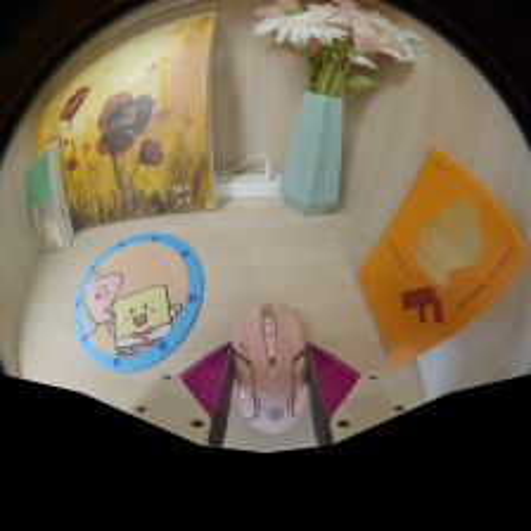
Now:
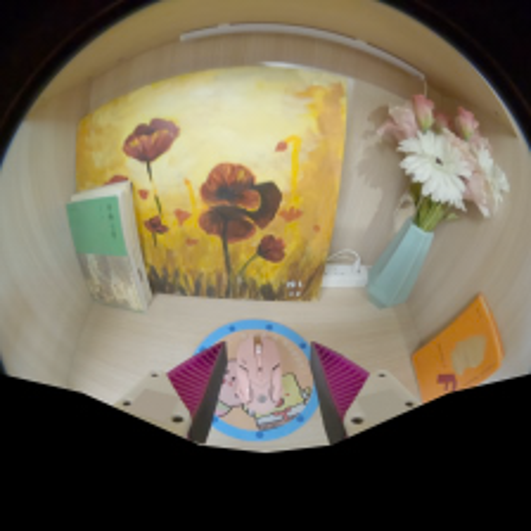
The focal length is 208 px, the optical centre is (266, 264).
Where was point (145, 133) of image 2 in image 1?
[72, 100]
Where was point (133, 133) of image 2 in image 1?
[66, 104]
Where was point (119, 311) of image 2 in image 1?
[52, 254]
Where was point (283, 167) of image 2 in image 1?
[154, 80]
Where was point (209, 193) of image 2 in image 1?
[102, 121]
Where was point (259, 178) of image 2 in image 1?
[135, 96]
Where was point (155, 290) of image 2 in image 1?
[76, 228]
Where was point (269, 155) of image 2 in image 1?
[143, 77]
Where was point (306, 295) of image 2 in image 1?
[198, 200]
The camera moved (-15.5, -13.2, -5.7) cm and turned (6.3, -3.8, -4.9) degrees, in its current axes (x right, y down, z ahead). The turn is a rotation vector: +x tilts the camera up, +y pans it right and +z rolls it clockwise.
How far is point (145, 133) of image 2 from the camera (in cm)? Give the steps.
Same point in image 1: (72, 100)
Lens distortion: too large to triangulate
Depth by eye ≈ 22.7 cm
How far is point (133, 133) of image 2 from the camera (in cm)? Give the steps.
Same point in image 1: (66, 104)
Lens distortion: too large to triangulate
Depth by eye ≈ 22.4 cm
